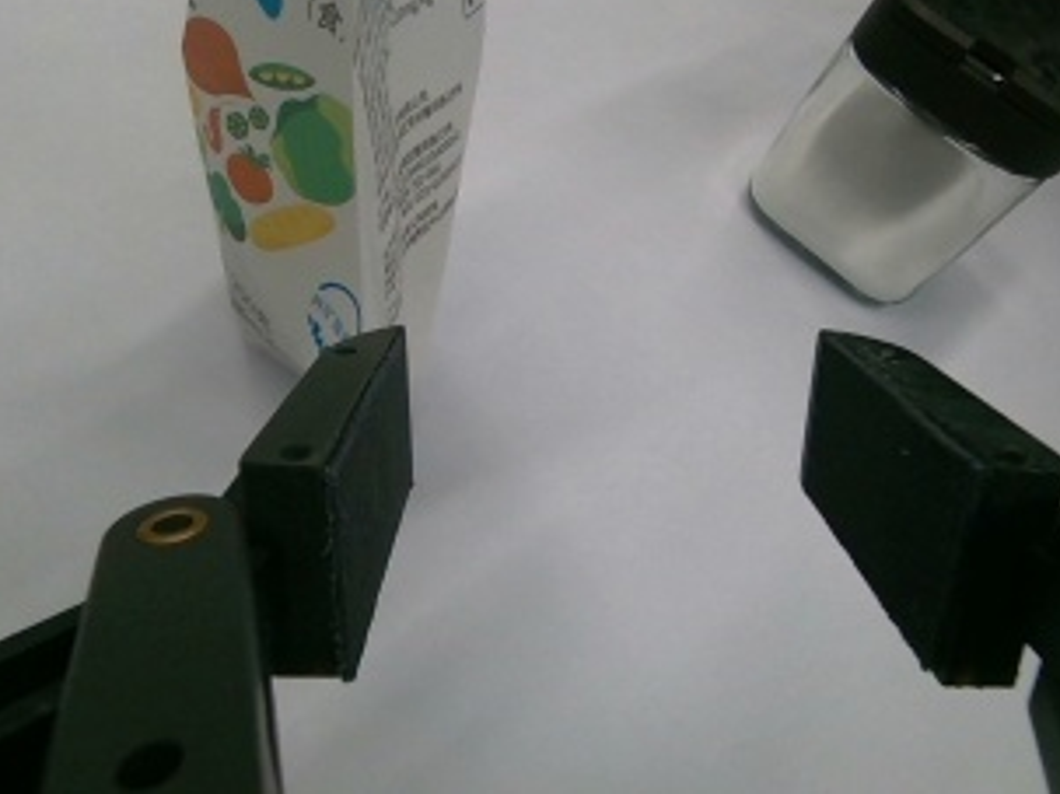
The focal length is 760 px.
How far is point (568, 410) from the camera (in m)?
0.205
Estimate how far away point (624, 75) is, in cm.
30.2
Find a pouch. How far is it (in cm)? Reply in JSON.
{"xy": [330, 141], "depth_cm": 13.1}
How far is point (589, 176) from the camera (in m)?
0.262
